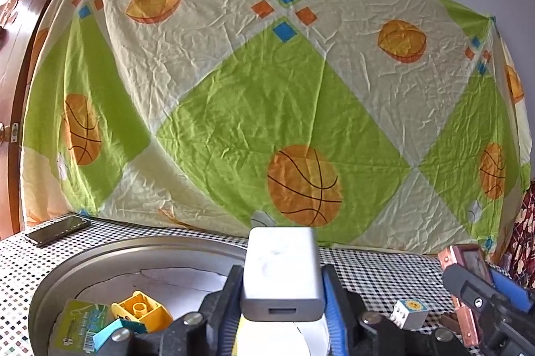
the white charger located at <281, 276> vs the yellow toy brick located at <143, 309> farther: The yellow toy brick.
Euclidean the yellow toy brick located at <143, 309>–the white charger located at <281, 276>: 16cm.
object width the white charger located at <281, 276>: 4cm.
